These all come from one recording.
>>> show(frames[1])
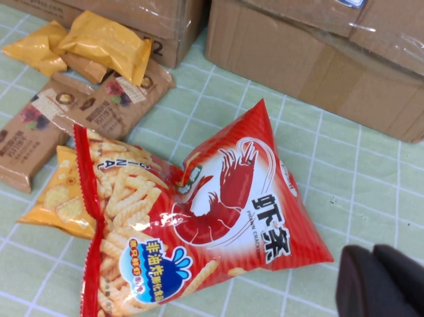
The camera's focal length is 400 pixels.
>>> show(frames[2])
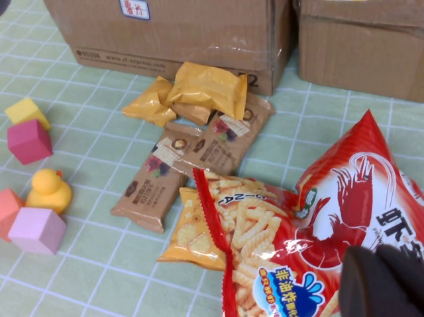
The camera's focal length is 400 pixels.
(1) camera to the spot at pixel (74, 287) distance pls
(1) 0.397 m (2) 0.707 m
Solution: (1)
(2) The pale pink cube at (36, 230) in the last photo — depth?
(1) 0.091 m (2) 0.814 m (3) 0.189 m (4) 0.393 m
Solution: (4)
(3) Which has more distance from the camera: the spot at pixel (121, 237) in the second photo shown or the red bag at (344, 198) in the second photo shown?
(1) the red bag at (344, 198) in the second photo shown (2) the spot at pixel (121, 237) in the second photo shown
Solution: (2)
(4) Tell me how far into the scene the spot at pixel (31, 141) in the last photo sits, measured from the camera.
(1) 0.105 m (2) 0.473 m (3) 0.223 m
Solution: (2)
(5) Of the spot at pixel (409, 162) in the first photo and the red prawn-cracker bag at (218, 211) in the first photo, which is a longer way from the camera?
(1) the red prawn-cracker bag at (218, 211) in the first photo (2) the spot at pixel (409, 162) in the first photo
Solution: (2)
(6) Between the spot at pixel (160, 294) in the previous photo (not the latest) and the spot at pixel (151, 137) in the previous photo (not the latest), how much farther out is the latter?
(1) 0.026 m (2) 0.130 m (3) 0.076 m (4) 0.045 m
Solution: (2)
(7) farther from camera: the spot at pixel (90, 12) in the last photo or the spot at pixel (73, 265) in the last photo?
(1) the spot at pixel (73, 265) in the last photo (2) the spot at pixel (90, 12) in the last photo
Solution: (2)
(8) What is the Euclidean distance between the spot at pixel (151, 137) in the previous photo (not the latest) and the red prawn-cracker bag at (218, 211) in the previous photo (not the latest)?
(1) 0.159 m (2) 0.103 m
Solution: (1)
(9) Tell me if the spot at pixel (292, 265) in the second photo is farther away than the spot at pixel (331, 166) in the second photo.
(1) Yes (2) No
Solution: (2)
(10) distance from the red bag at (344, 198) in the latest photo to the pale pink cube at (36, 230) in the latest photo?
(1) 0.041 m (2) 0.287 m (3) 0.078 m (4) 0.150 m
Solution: (2)
